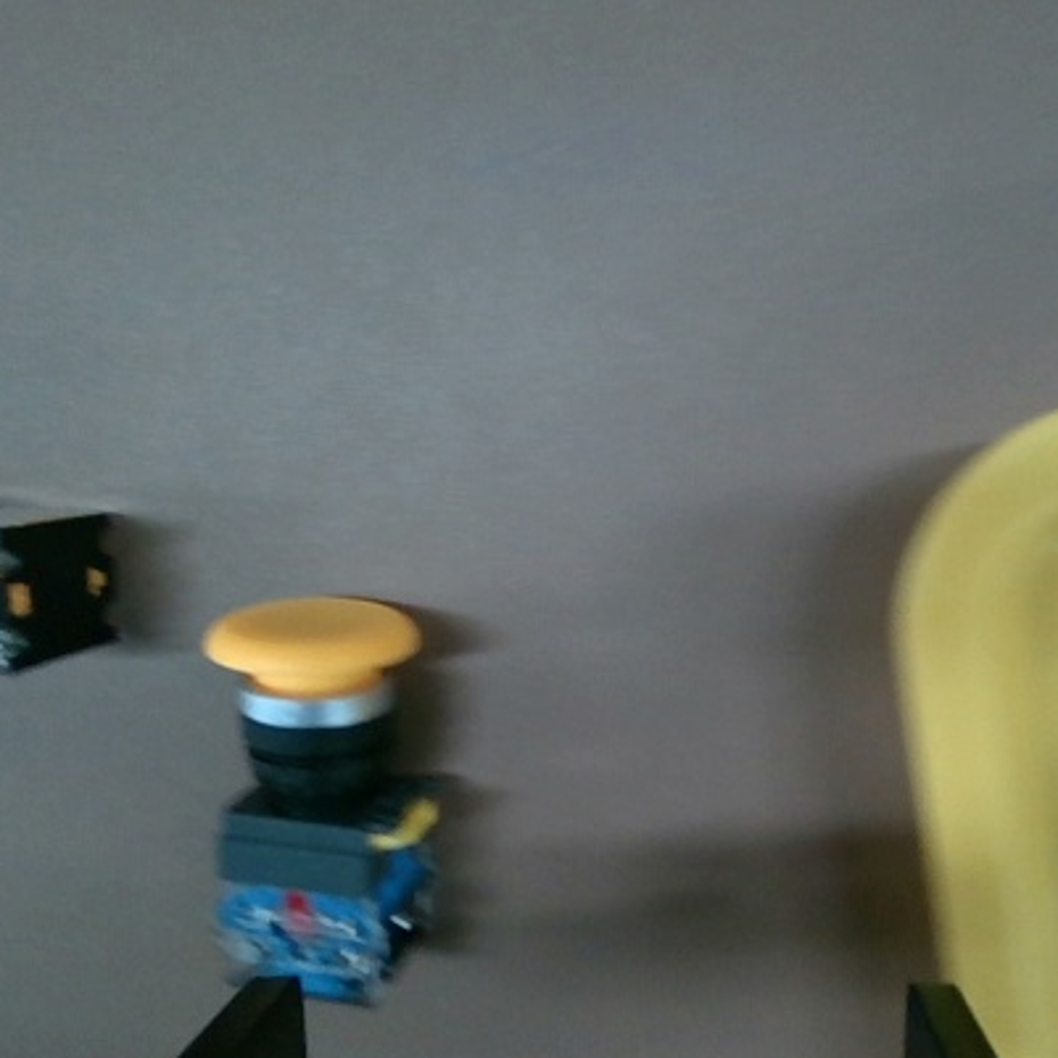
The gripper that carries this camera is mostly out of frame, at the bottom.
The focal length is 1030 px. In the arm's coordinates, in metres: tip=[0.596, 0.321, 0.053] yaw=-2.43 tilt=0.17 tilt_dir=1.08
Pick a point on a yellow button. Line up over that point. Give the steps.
Yellow button: pixel (299, 647)
Where the gripper would land: (673, 869)
Gap right in the picture ≈ -0.066 m
Gap up in the picture ≈ 0.053 m
Picture right, in the arm's axes = (cos(yaw), sin(yaw)) = (cos(-2.43), sin(-2.43)) = (-0.757, -0.653)
Picture up, in the arm's axes = (-sin(yaw), cos(yaw)) = (0.653, -0.757)
Move = gap right × picture right + gap up × picture up = -0.066 × (-0.757, -0.653) + 0.053 × (0.653, -0.757) = (0.085, 0.003) m
New position = tip + move = (0.596, 0.321) + (0.085, 0.003) = (0.681, 0.324) m
Length of the move = √(0.085² + 0.003²) = 0.085 m
Already lined up (within 0.02 m)? 0.085 ≥ 0.02, so no
